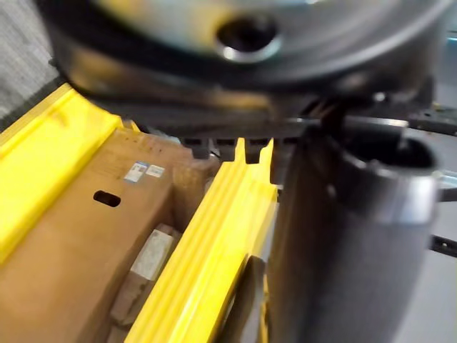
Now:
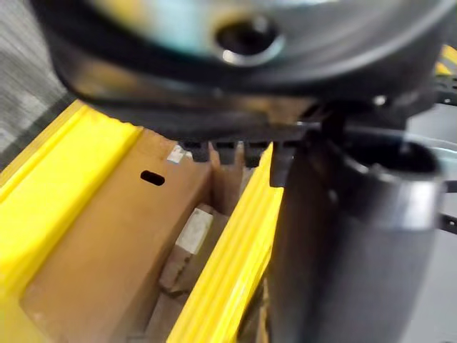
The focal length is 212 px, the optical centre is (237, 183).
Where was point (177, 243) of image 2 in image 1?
[132, 269]
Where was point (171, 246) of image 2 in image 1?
[125, 273]
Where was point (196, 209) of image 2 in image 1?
[154, 231]
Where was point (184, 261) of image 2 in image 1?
[139, 289]
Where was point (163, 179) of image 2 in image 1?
[118, 199]
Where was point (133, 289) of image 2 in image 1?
[80, 325]
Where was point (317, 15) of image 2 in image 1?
moved
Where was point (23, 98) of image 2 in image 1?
out of view
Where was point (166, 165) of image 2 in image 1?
[123, 184]
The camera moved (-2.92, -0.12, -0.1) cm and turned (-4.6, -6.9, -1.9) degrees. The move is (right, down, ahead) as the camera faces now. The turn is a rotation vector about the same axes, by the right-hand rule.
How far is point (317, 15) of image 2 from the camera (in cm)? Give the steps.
Same point in image 1: it moved, so can't triangulate
Estimated depth ~ 3.8 cm
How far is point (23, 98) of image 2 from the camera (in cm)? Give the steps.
Same point in image 1: out of view, so can't triangulate
Estimated depth ~ 51.7 cm
